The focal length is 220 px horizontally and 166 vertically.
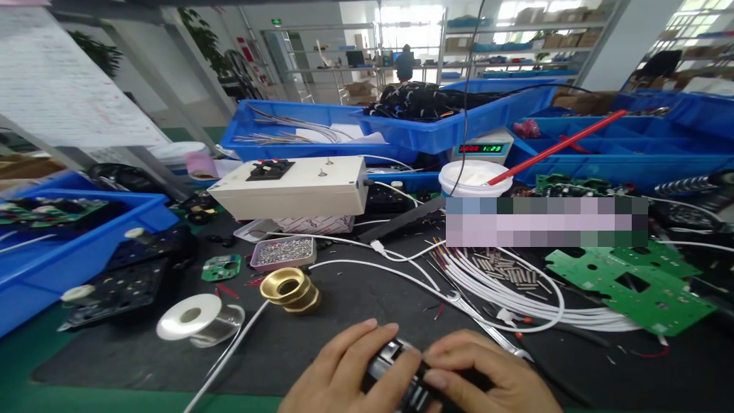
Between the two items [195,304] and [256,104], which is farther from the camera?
[256,104]

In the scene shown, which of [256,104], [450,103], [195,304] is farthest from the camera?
[256,104]

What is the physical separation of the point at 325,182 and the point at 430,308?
0.859 feet

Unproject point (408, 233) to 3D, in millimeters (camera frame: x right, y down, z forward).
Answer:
(80, 67, 406)

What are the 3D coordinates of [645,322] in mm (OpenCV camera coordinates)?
(321, 178, 206)

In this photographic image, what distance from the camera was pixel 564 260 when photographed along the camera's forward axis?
0.278 metres

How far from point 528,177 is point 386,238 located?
35.2 cm

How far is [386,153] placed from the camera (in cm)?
55.2

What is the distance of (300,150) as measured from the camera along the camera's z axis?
19.69 inches

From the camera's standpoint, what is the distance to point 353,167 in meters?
0.339

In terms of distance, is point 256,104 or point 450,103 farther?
point 256,104

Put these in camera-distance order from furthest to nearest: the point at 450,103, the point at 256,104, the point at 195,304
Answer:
the point at 256,104 → the point at 450,103 → the point at 195,304

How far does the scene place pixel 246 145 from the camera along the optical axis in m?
0.480

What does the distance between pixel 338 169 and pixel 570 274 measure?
383 millimetres

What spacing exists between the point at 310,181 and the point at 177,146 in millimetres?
537

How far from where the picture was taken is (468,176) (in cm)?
42.8

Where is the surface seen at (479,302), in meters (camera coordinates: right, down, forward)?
(0.150, 0.170, 0.270)

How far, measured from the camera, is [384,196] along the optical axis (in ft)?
1.514

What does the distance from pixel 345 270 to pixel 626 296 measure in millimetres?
373

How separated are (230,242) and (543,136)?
0.844 m

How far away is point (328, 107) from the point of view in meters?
0.672

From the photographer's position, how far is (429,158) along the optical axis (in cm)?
57.0
